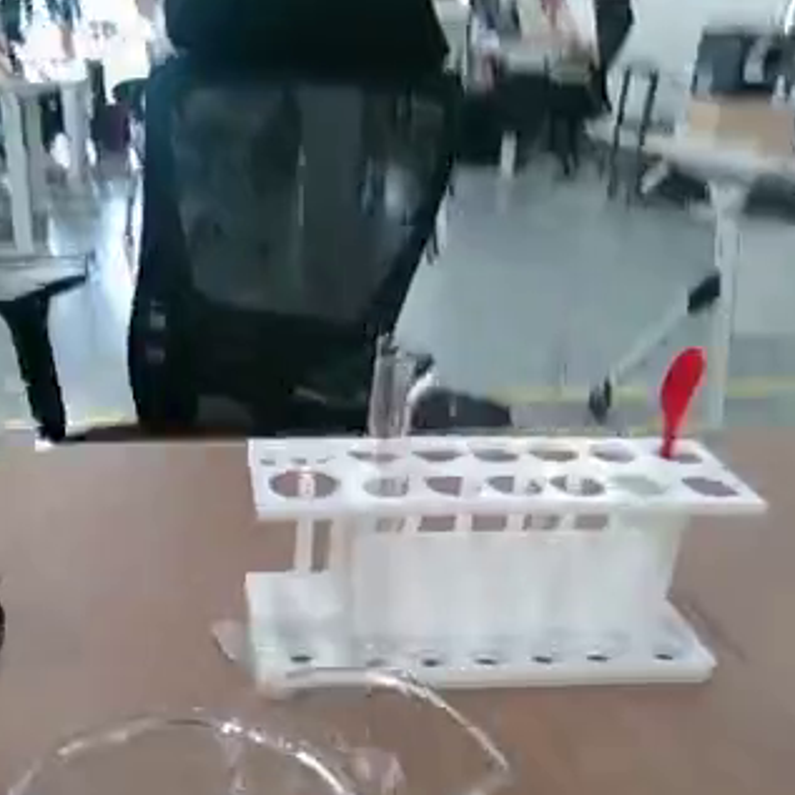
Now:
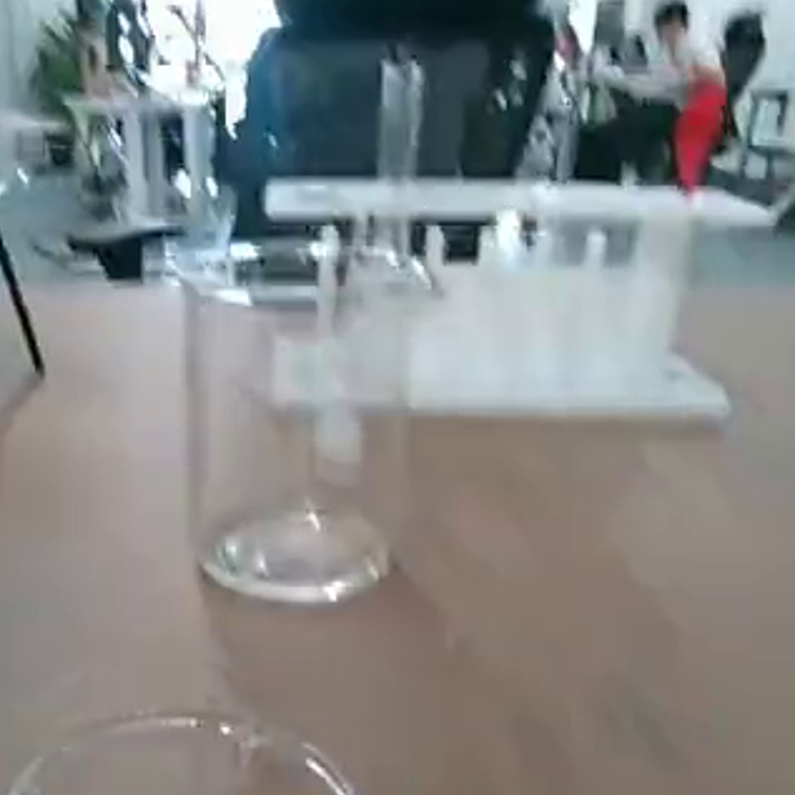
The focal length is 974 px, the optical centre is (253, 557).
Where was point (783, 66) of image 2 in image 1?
[653, 44]
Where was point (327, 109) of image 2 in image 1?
[233, 151]
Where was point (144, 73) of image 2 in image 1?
[17, 45]
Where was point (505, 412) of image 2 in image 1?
[496, 678]
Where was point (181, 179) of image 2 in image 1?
[59, 144]
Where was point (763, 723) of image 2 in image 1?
out of view
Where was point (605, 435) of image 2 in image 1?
[599, 712]
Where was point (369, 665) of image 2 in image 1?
out of view
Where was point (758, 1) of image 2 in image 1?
out of view
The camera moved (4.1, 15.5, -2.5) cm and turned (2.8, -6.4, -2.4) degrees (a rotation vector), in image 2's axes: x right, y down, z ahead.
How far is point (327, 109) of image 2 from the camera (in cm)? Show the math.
Same point in image 1: (233, 151)
Lens distortion: small
With the camera's turn undone = (233, 151) rotated by (-2.8, 6.4, 2.4) degrees = (357, 206)
Disparity in y = 206 - 109 = 97 px
Pixels from centre = 206 - 557 = -351 px
Depth = (focal length * move down - pixels from centre * move ahead) / disparity = (974 * 15.5 - (-351) * (-2.5)) / 97 = (15097 - 877.5) / 97 = 14219.5 / 97 = 146.6 cm
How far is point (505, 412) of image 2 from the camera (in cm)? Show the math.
Same point in image 1: (496, 678)
Lens distortion: small
With the camera's turn undone = (496, 678) rotated by (-2.8, 6.4, 2.4) degrees = (611, 745)
Disparity in y = 745 - 412 = 333 px
Pixels from centre = 745 - 557 = 188 px
Depth = (focal length * move down - pixels from centre * move ahead) / disparity = (974 * 15.5 - 188 * (-2.5)) / 333 = (15097 - (-470)) / 333 = 15567 / 333 = 46.7 cm
